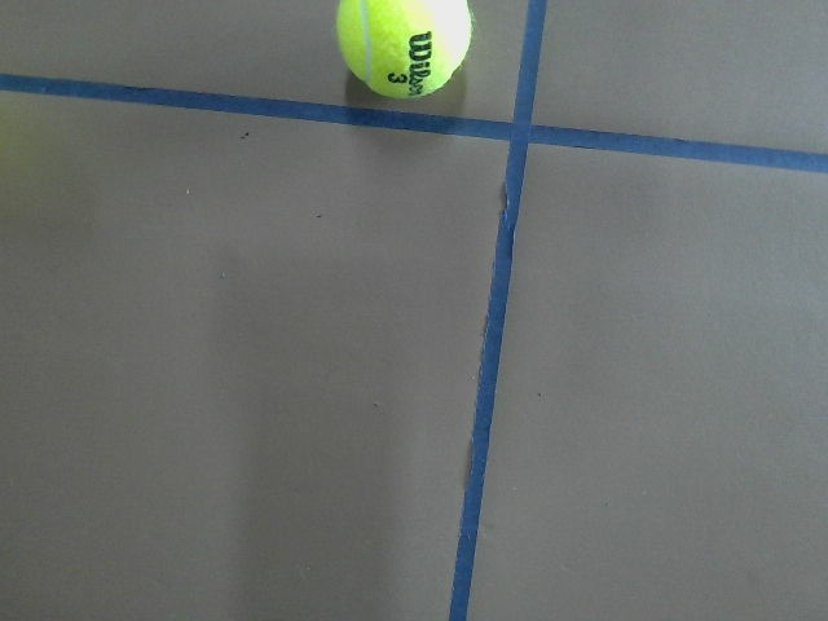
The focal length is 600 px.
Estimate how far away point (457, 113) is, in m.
0.345
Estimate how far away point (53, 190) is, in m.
0.365
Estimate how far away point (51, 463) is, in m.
0.369
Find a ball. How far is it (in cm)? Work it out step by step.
Pixel: (404, 45)
Edges: (340, 49), (467, 49)
Size in the image = 467 - 340 = 127 px
Real size ≈ 6.4 cm
Distance = focal length · real size / size in the image = 600 · 6.4 / 127 = 30.2 cm
